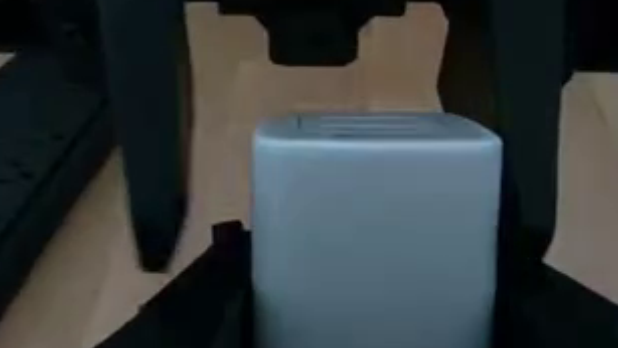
Q: What's the z-distance of the small white charger seen at 373,268 from the camera?
A) 8.3 cm
B) 17.3 cm
A: A)
Q: I want to know how far pixel 600,288 is from the camera.
A) 13.9 cm
B) 29.3 cm
A: B)
Q: Please identify which of pixel 355,31 and pixel 35,95 is nearest the camera.
A) pixel 355,31
B) pixel 35,95
A: A)
